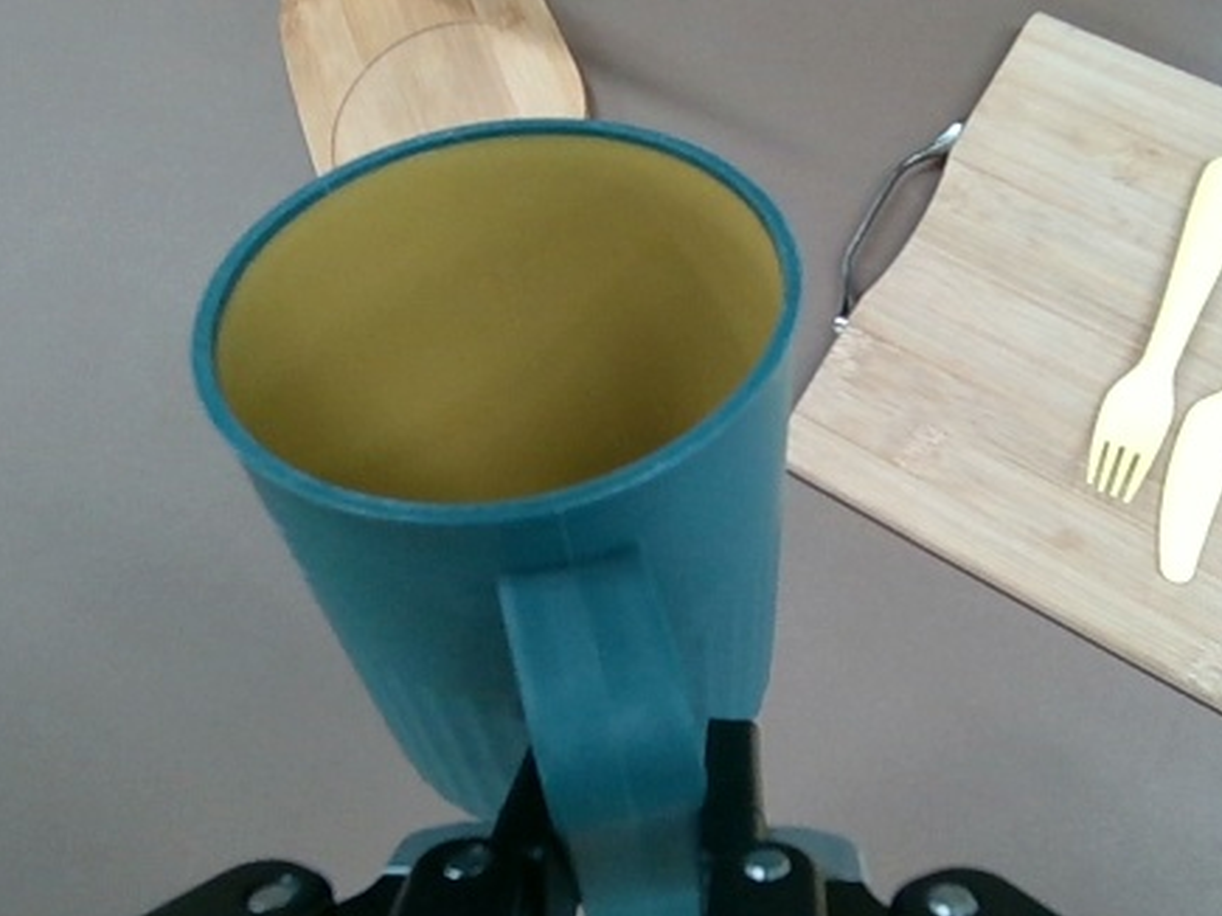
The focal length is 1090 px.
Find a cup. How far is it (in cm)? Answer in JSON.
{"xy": [493, 358], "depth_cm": 18.9}
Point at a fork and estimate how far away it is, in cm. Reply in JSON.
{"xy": [1136, 414], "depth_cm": 43.0}
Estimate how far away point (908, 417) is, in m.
0.448
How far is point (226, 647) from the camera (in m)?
0.478
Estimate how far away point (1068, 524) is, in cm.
42.7
